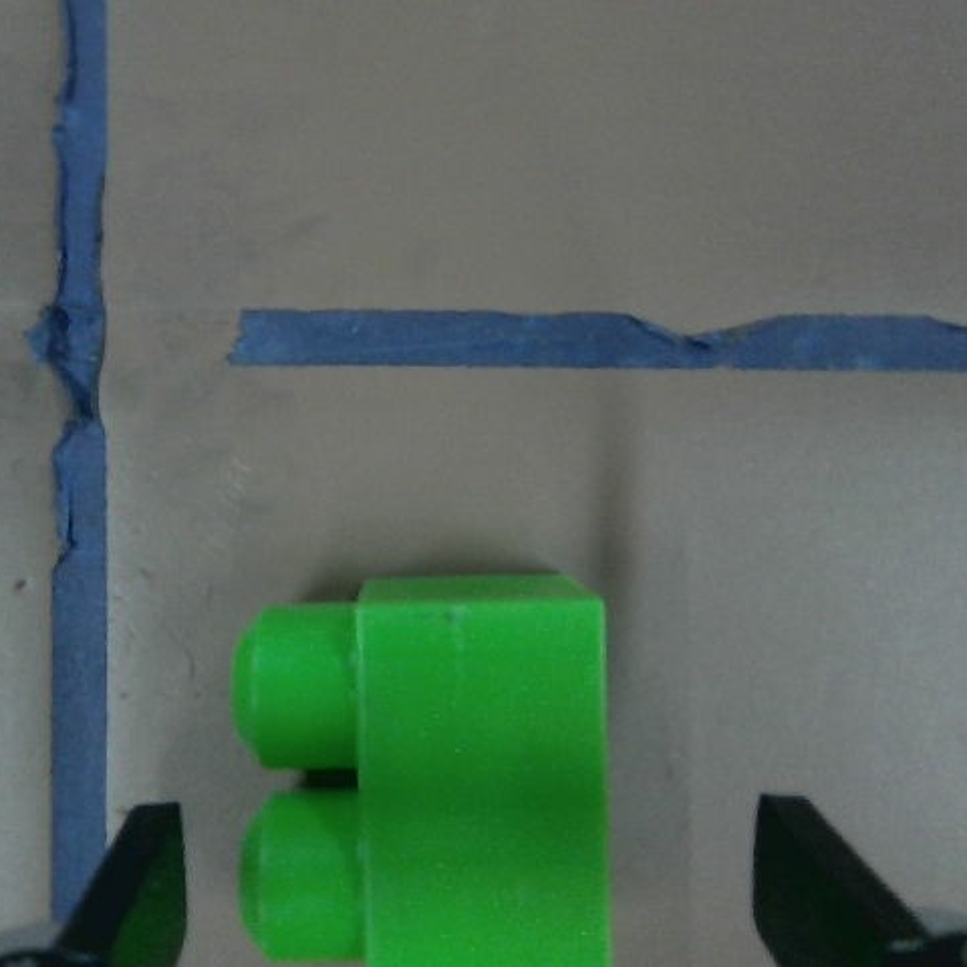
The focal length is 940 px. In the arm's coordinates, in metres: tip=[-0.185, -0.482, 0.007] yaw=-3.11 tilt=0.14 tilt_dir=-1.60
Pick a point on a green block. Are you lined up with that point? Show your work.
Green block: at (456, 689)
Where the gripper would land: (463, 820)
Offset right in the image ≈ -0.002 m
Offset up in the image ≈ 0.027 m
Image right, in the arm's axes = (cos(yaw), sin(yaw)) = (cos(-3.11), sin(-3.11)) = (-1.000, -0.032)
Image up, in the arm's axes = (-sin(yaw), cos(yaw)) = (0.032, -1.000)
Move = offset right · image right + offset up · image up = -0.002 · (-1.000, -0.032) + 0.027 · (0.032, -1.000) = (0.003, -0.027) m
New position = tip + move = (-0.185, -0.482) + (0.003, -0.027) = (-0.182, -0.509) m
Distance to move = √(0.003² + (-0.027)²) = 0.027 m
Lined up (within 0.02 m)? 0.027 ≥ 0.02, so no
